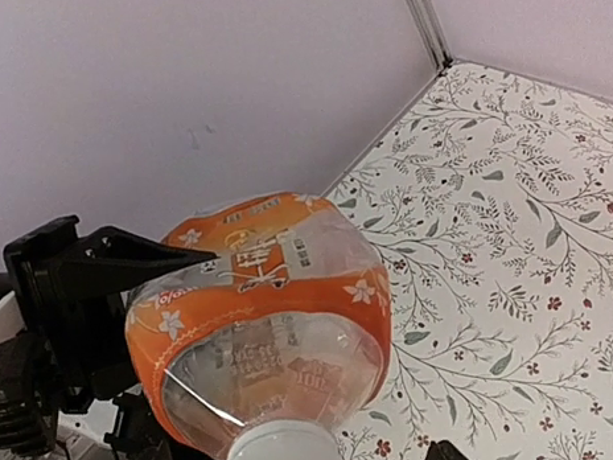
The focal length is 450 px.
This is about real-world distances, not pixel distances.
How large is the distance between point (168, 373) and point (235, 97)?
21.56 inches

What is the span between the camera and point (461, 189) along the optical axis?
1.978 ft

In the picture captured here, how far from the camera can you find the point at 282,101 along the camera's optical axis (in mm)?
675

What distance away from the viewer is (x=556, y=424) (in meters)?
0.38

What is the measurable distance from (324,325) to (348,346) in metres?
0.01

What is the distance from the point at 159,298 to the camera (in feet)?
0.52

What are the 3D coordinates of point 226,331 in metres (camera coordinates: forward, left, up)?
(0.146, 0.027, -0.034)

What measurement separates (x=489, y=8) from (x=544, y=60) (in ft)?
0.40

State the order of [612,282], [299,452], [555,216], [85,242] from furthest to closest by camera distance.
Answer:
[555,216]
[612,282]
[85,242]
[299,452]

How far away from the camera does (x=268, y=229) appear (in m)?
0.20

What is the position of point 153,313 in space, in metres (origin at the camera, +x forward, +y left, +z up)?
(0.152, 0.054, -0.030)

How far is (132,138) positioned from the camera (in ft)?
1.86

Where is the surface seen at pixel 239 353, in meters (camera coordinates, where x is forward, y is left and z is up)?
(0.142, 0.022, -0.040)

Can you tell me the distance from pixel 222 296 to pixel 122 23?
0.48 meters

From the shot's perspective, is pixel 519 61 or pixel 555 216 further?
pixel 519 61

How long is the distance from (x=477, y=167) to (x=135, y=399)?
1.787ft

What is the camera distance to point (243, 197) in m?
0.71

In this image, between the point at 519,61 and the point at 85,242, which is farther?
the point at 519,61

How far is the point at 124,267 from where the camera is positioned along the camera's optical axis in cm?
19.7

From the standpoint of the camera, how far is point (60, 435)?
66.8 centimetres

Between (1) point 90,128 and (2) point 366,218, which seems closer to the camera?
(1) point 90,128

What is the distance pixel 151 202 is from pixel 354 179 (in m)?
0.32

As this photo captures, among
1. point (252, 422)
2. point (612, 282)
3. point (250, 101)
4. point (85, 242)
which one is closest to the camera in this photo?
point (252, 422)
